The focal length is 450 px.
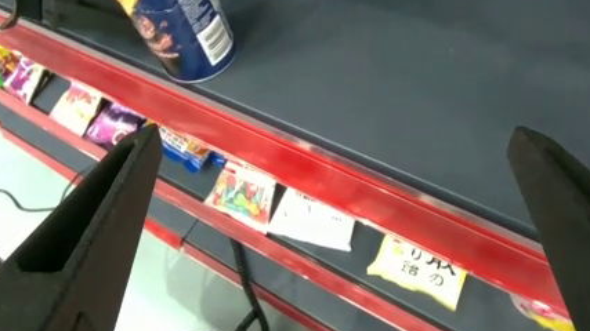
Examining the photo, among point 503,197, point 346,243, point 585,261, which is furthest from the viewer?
point 346,243

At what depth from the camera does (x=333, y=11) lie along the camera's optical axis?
36.9 centimetres

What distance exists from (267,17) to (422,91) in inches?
5.86

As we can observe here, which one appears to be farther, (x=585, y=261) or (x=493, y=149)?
(x=493, y=149)

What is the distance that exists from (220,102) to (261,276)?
828mm

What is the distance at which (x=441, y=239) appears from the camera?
288mm

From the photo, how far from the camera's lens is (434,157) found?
288 millimetres

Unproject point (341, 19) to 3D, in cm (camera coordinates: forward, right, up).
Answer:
(36.3, 3.8, 11.8)

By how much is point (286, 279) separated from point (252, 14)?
818 millimetres

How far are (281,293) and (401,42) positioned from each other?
0.852 m

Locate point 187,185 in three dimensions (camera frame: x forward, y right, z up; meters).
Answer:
(0.802, -0.191, -0.035)

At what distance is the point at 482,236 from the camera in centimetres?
27.2

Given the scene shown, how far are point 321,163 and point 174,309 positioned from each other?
1038 mm

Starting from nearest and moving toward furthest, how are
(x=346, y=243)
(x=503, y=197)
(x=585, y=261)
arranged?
(x=585, y=261) → (x=503, y=197) → (x=346, y=243)

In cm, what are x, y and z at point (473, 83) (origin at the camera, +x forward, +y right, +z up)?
(31.1, 12.3, 5.7)

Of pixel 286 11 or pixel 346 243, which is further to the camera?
pixel 346 243

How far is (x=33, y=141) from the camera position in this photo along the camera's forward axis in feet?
4.779

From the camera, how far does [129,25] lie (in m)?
0.410

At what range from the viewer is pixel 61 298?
7.4 cm

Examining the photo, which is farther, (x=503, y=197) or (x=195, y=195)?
(x=195, y=195)

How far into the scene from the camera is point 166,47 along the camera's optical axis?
0.316 metres

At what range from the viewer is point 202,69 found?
34.4 cm

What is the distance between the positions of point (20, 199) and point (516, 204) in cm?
160.3
